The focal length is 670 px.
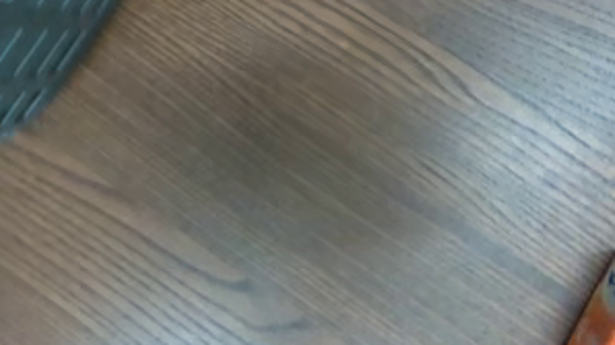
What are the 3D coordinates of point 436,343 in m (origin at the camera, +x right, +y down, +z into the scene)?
(0.068, 0.090, 0.369)

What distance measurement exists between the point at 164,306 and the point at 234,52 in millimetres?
149

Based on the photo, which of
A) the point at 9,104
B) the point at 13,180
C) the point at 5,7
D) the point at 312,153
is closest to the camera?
the point at 5,7

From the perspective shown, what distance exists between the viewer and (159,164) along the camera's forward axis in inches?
14.82

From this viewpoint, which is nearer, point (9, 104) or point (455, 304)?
point (9, 104)

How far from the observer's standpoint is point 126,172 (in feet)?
1.245

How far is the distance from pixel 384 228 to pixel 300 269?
0.052m

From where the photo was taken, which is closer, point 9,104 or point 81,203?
point 9,104

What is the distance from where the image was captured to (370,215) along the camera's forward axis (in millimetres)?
365

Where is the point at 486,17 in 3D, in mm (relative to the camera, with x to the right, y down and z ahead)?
(92, -80, 345)

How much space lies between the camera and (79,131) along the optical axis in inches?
14.97

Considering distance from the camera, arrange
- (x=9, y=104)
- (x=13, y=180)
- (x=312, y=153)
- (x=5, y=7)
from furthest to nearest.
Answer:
(x=13, y=180), (x=312, y=153), (x=9, y=104), (x=5, y=7)

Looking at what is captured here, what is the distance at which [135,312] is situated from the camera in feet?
1.277

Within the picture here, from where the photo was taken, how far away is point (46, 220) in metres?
0.390

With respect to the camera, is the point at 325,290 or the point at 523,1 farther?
the point at 325,290

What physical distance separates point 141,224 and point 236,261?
0.192ft

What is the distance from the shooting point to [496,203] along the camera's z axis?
0.356 metres

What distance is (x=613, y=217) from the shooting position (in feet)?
1.145

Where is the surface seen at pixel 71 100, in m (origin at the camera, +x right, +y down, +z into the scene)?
(-0.136, -0.042, 0.379)

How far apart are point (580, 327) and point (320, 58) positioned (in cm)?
18.9

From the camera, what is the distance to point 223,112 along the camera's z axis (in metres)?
0.368

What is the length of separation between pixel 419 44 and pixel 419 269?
119mm

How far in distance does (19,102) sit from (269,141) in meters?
0.130
